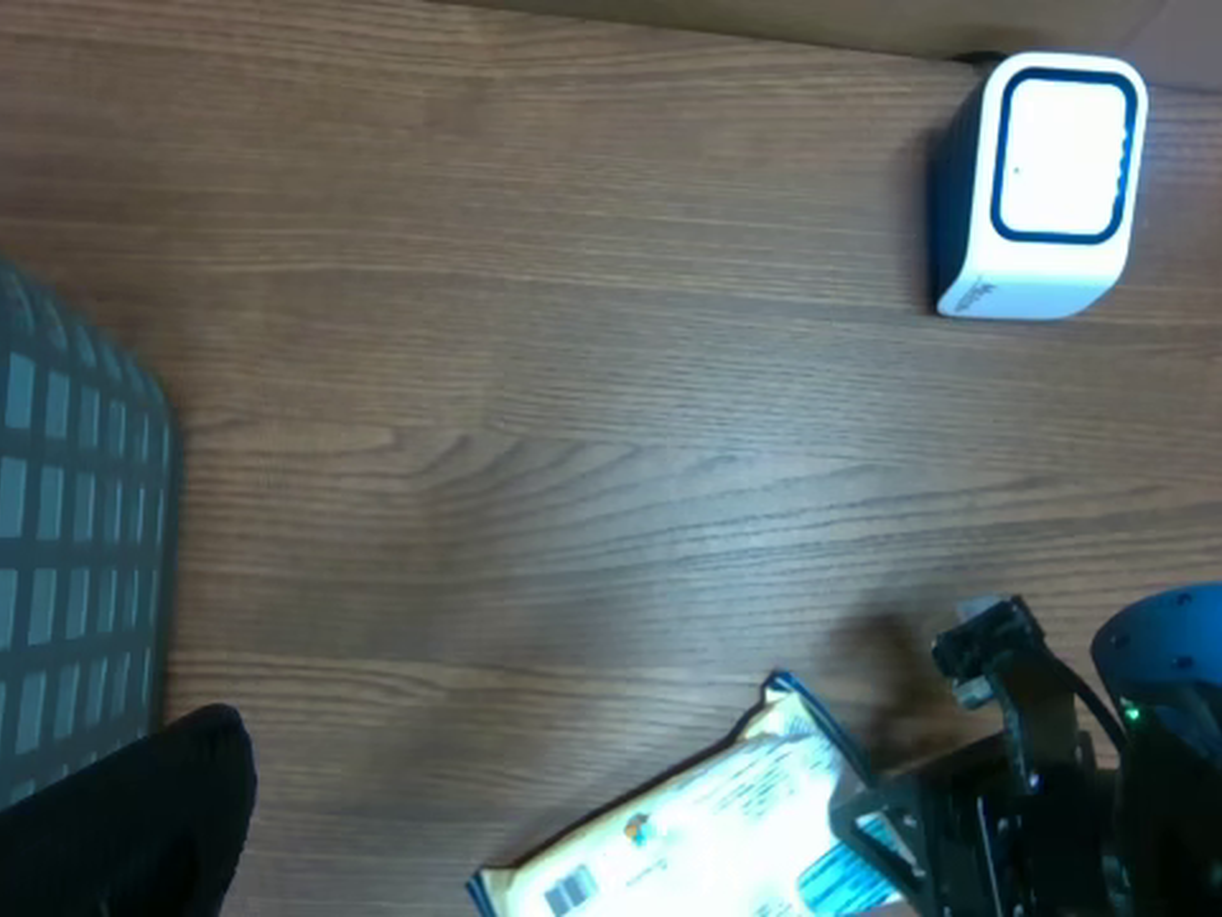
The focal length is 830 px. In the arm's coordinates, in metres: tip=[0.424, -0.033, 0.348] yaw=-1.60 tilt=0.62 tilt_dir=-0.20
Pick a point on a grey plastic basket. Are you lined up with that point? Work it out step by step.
Grey plastic basket: pixel (14, 419)
Going straight down, the gripper lands at: (587, 622)
Error right in the picture: about -0.193 m
Error up in the picture: about 0.070 m
Picture right, in the arm's axes = (cos(yaw), sin(yaw)) = (cos(-1.60), sin(-1.60)) = (-0.029, -1.000)
Picture up, in the arm's axes = (-sin(yaw), cos(yaw)) = (1.000, -0.029)
Move = error right * picture right + error up * picture up = -0.193 * (-0.029, -1.000) + 0.070 * (1.000, -0.029) = (0.076, 0.191) m
Goal = tip + move = (0.424, -0.033) + (0.076, 0.191) = (0.500, 0.158) m
Distance to move = sqrt(0.076^2 + 0.191^2) = 0.206 m
Lined up (within 0.02 m)? 0.206 >= 0.02, so no
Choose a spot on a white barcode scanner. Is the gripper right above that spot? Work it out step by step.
White barcode scanner: pixel (1037, 156)
Going straight down, the gripper lands at: (587, 622)
Error right in the picture: about 0.218 m
Error up in the picture: about 0.236 m
Picture right, in the arm's axes = (cos(yaw), sin(yaw)) = (cos(-1.60), sin(-1.60)) = (-0.029, -1.000)
Picture up, in the arm's axes = (-sin(yaw), cos(yaw)) = (1.000, -0.029)
Move = error right * picture right + error up * picture up = 0.218 * (-0.029, -1.000) + 0.236 * (1.000, -0.029) = (0.230, -0.225) m
Goal = tip + move = (0.424, -0.033) + (0.230, -0.225) = (0.654, -0.258) m
Distance to move = sqrt(0.230^2 + (-0.225)^2) = 0.322 m
Lined up (within 0.02 m)? 0.322 >= 0.02, so no
